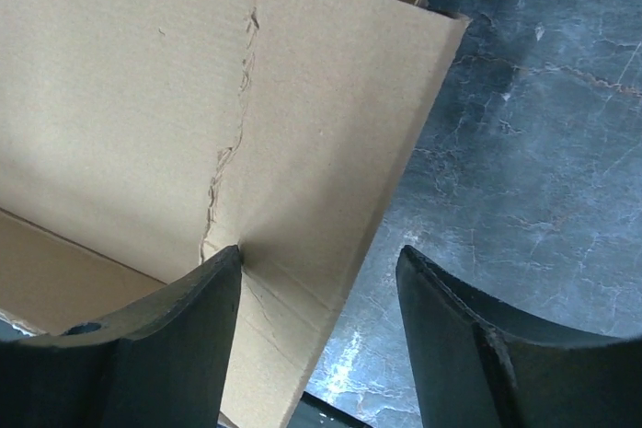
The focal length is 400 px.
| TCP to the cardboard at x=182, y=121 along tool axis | 6.2 cm |
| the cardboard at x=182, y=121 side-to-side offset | 6.2 cm to the left |
